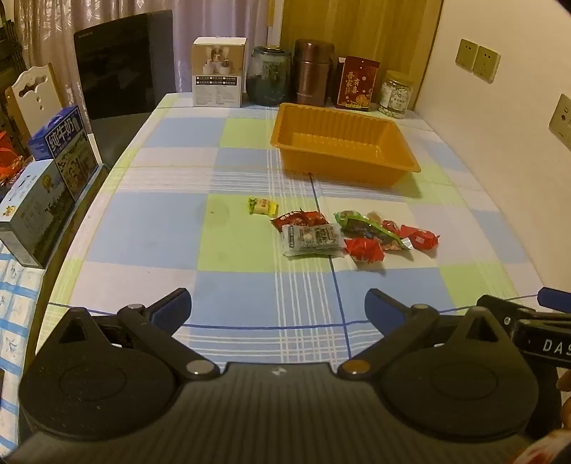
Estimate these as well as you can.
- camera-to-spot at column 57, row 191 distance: 62 centimetres.
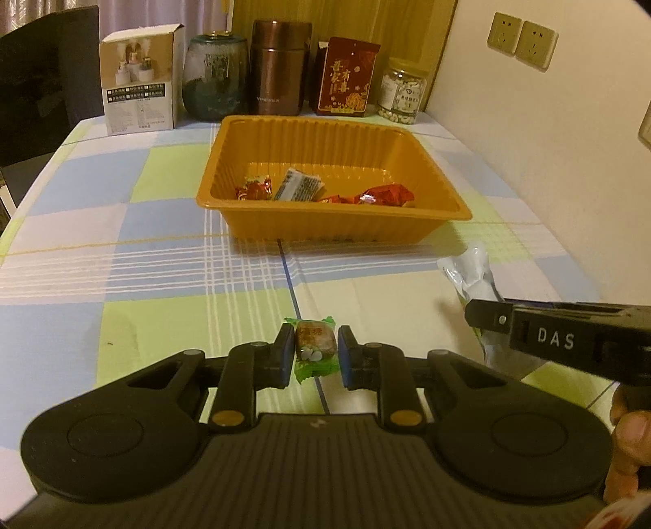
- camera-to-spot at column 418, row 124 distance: 64 centimetres.
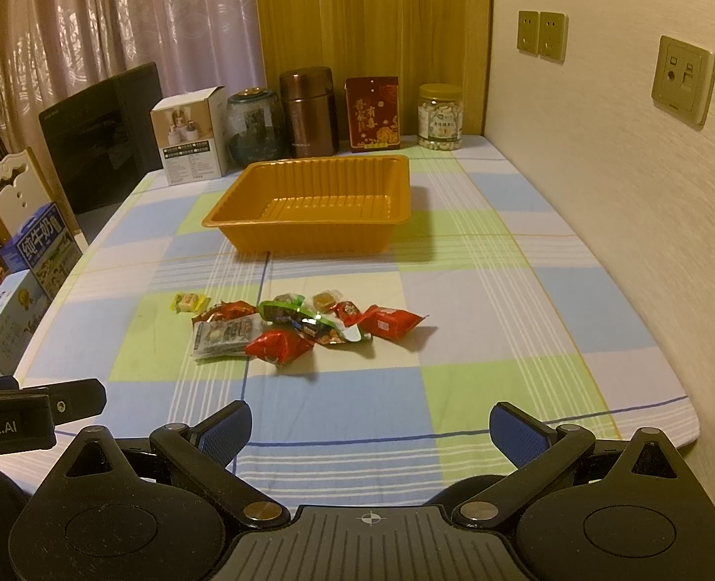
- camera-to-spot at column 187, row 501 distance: 5 centimetres.
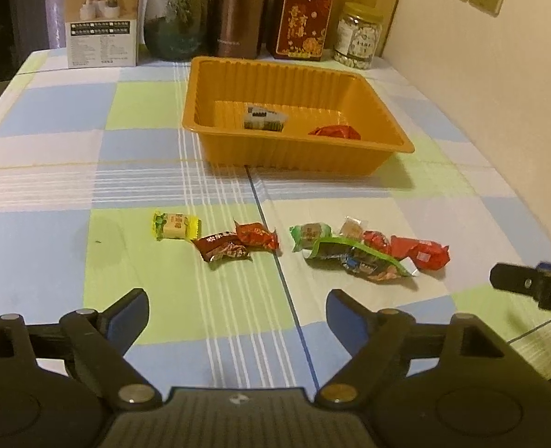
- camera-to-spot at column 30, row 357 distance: 6 centimetres.
